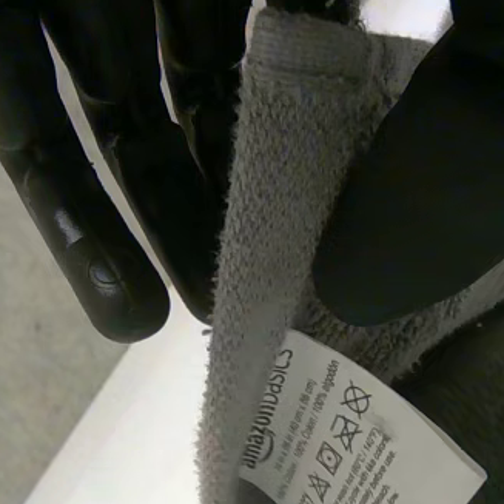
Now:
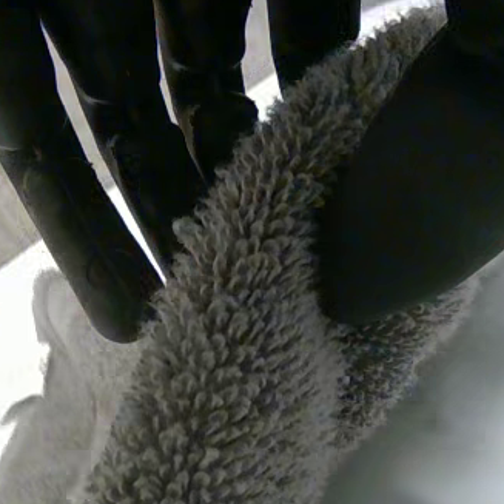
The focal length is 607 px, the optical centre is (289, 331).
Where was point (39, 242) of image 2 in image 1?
hidden
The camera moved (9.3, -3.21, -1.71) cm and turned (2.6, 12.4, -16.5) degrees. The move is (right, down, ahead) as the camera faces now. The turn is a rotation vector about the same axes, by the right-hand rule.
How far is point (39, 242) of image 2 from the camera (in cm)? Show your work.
Same point in image 1: hidden, so can't triangulate
Depth by eye ≈ 75.5 cm
